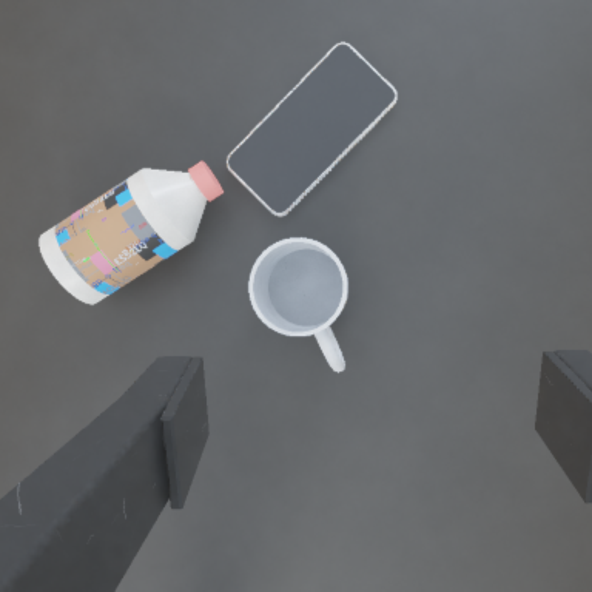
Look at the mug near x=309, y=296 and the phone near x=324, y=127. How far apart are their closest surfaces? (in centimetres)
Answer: Roughly 3 centimeters
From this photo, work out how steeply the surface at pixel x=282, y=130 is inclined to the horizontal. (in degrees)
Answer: Roughly 0 degrees
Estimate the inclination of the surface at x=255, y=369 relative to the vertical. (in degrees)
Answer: Roughly 90 degrees
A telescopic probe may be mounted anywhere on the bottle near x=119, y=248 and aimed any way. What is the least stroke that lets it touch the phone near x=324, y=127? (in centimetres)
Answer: Roughly 2 centimeters
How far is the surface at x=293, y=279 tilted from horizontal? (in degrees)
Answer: Roughly 0 degrees
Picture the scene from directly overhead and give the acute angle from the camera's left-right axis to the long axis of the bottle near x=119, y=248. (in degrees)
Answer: Roughly 32 degrees
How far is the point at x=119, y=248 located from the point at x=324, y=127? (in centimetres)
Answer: Roughly 20 centimeters
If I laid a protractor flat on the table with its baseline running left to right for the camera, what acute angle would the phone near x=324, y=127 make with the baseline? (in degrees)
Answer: Roughly 45 degrees
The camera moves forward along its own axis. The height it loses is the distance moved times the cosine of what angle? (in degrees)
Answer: Roughly 6 degrees
